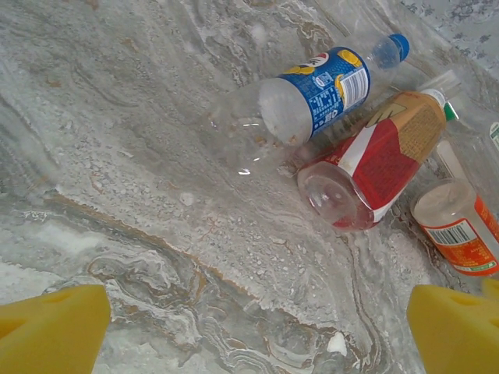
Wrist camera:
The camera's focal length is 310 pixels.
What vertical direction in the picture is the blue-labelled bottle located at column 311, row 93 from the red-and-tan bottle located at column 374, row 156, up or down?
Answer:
Up
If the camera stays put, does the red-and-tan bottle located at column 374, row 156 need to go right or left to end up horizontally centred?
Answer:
Left
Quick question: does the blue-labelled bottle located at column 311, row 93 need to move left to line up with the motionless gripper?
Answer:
Yes
